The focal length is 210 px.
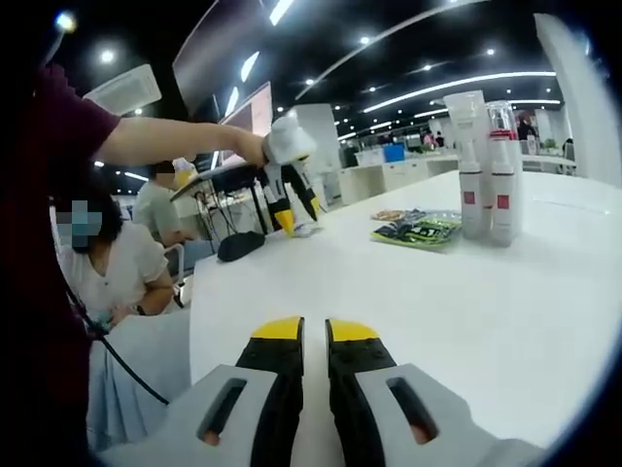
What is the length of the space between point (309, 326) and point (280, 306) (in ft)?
0.144

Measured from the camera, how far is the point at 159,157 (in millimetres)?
258

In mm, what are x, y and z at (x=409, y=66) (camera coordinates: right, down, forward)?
(1873, -3218, 2800)

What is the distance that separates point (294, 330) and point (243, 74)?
3.366 m

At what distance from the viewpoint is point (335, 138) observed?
4687mm

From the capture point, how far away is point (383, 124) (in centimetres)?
476.0

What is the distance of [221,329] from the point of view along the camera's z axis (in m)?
0.160

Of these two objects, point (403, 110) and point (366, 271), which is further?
point (403, 110)

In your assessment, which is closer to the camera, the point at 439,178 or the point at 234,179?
the point at 234,179

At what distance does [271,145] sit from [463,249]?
31.2cm

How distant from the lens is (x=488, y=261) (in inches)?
6.00

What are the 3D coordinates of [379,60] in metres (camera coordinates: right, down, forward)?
(1.183, -3.091, 2.703)

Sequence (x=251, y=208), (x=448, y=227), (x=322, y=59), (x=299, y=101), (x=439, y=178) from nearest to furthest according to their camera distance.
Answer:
(x=448, y=227)
(x=439, y=178)
(x=251, y=208)
(x=322, y=59)
(x=299, y=101)

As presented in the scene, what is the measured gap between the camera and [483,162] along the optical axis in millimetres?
176

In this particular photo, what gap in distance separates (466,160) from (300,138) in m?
0.247

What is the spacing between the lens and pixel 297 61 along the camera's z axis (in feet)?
8.505

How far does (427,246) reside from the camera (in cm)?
21.9

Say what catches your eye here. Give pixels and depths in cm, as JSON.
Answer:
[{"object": "table", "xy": [389, 292], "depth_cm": 16.6}, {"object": "bottles", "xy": [483, 167], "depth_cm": 17.7}]
